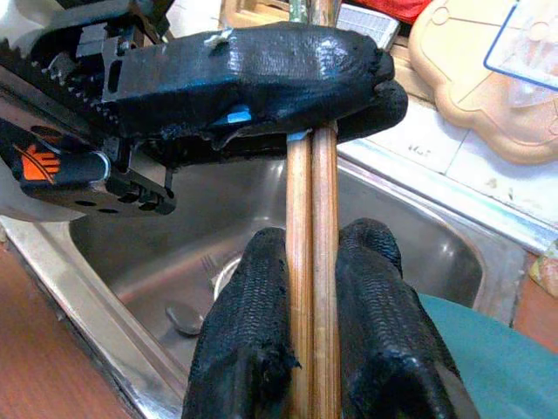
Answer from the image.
* **range delta the surface at (510, 133) minus the surface at (3, 209):** 33 centimeters
* **the surface at (88, 293) observed depth:** 22 centimeters
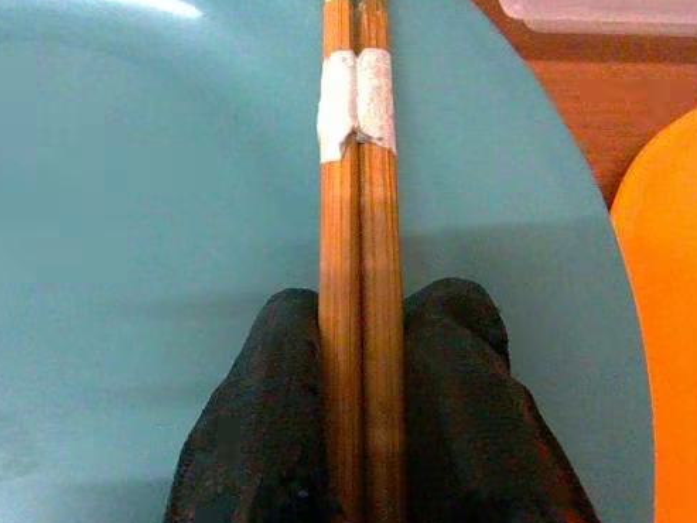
* **the surface at (274, 260) observed depth:** 11 centimeters
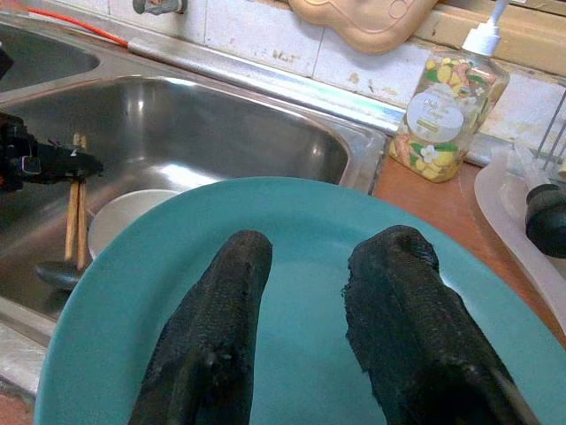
* **the surface at (369, 346) observed depth:** 8 centimeters
